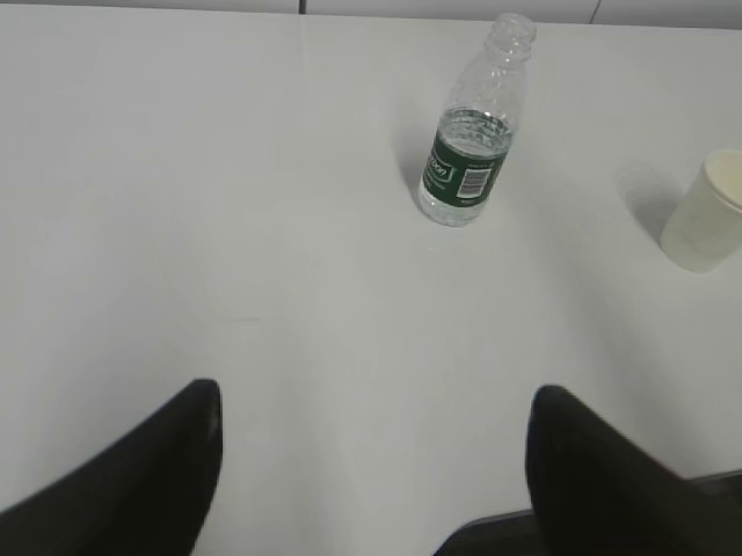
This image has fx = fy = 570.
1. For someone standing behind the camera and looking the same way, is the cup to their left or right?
Right.
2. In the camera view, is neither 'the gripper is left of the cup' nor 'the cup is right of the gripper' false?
Yes.
